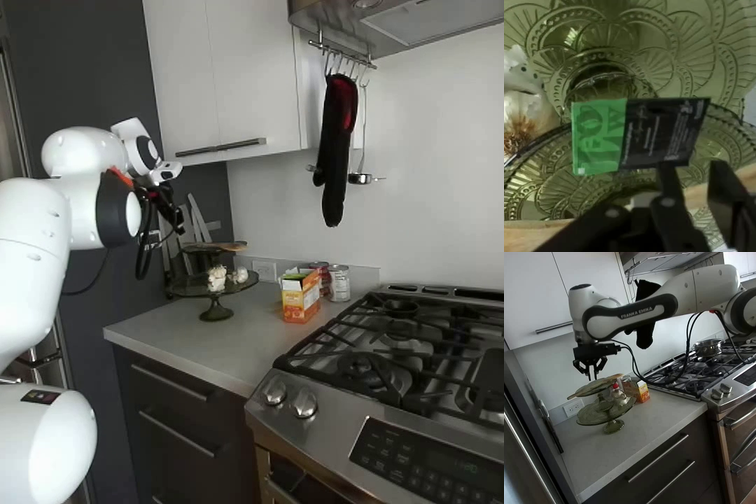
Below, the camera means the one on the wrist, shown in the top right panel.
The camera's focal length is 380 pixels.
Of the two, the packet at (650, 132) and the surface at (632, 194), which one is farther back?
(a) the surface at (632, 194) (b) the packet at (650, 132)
(a)
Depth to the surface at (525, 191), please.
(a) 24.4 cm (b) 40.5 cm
(a)
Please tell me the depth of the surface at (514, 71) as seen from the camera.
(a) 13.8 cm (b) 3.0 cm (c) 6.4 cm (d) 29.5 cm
(d)
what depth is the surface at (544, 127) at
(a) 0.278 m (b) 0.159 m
(a)
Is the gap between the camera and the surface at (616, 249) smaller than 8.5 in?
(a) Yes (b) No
(a)
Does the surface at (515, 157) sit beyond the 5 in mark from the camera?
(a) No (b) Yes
(b)
